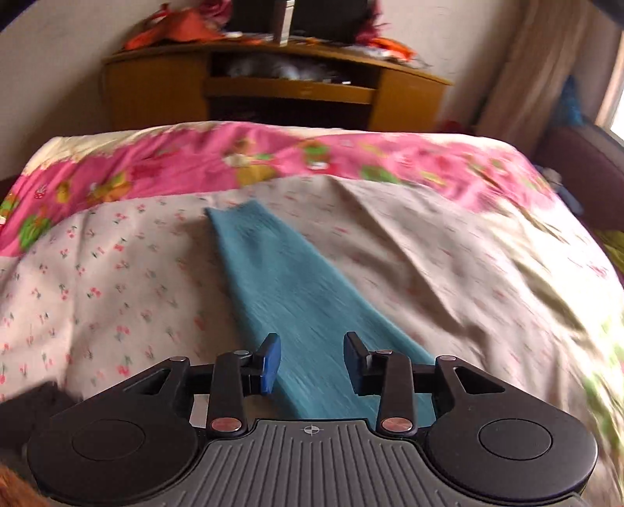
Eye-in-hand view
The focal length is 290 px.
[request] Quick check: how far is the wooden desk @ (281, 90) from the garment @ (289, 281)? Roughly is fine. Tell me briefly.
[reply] Close to 0.87 metres.
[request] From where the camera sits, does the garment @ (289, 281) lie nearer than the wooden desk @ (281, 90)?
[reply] Yep.
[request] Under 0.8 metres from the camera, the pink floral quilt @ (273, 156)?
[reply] Yep.
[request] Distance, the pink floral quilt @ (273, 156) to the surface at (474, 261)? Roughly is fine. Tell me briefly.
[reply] roughly 0.35 metres
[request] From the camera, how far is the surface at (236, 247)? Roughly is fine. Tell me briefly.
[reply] Close to 0.30 metres.
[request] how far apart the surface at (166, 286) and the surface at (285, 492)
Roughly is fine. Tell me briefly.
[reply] Around 0.28 metres.
